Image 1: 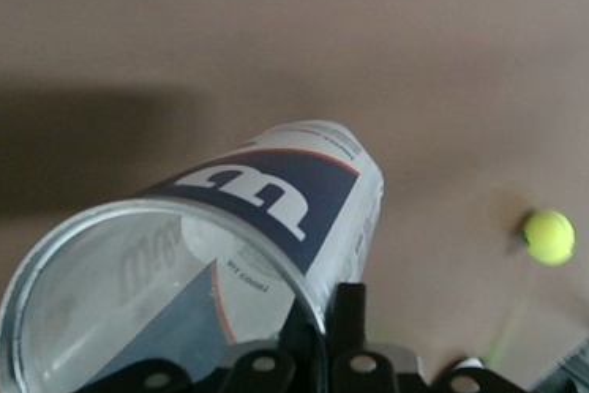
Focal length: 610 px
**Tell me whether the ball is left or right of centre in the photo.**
right

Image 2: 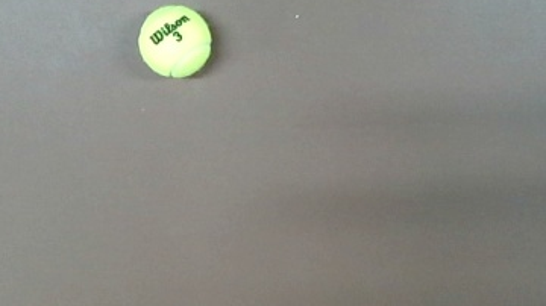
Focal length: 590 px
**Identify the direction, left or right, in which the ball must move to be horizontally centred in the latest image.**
right

